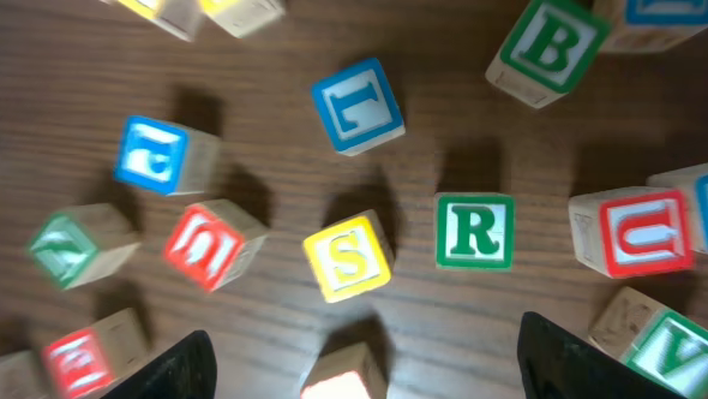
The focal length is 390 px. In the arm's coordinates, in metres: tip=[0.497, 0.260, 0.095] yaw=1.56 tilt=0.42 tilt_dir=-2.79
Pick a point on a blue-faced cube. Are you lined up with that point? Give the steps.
Blue-faced cube: at (167, 158)
Going straight down, the gripper lands at: (380, 292)
Offset right in the image ≈ -0.095 m
Offset up in the image ≈ 0.057 m
Image right, in the arm's axes = (cos(yaw), sin(yaw)) = (cos(1.56), sin(1.56)) = (0.011, 1.000)
Image up, in the arm's axes = (-sin(yaw), cos(yaw)) = (-1.000, 0.011)
Move = offset right · image right + offset up · image up = -0.095 · (0.011, 1.000) + 0.057 · (-1.000, 0.011) = (-0.058, -0.094) m
Goal = tip + move = (0.497, 0.260) + (-0.058, -0.094) = (0.439, 0.166) m
Distance to move = √((-0.058)² + (-0.094)²) = 0.110 m
Lined up (within 0.02 m)? 0.110 ≥ 0.02, so no
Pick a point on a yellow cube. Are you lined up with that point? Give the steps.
Yellow cube: at (348, 251)
Going straight down, the gripper lands at: (380, 292)
Offset right in the image ≈ -0.013 m
Offset up in the image ≈ 0.017 m
Image right, in the arm's axes = (cos(yaw), sin(yaw)) = (cos(1.56), sin(1.56)) = (0.011, 1.000)
Image up, in the arm's axes = (-sin(yaw), cos(yaw)) = (-1.000, 0.011)
Move = offset right · image right + offset up · image up = -0.013 · (0.011, 1.000) + 0.017 · (-1.000, 0.011) = (-0.017, -0.013) m
Goal = tip + move = (0.497, 0.260) + (-0.017, -0.013) = (0.480, 0.247) m
Distance to move = √((-0.017)² + (-0.013)²) = 0.021 m
Lined up (within 0.02 m)? 0.021 ≥ 0.02, so no
